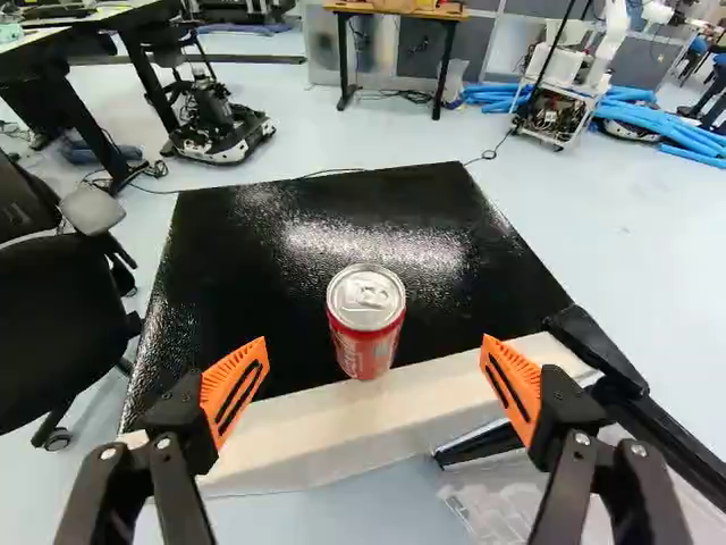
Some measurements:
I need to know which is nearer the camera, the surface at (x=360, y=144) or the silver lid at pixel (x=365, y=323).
silver lid at pixel (x=365, y=323)

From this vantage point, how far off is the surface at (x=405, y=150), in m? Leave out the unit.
2.182

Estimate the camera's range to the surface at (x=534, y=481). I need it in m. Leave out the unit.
0.877

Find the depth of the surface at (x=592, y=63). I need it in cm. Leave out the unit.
190.5

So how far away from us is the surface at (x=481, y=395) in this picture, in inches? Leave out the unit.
9.7

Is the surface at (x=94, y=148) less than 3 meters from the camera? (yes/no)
Yes

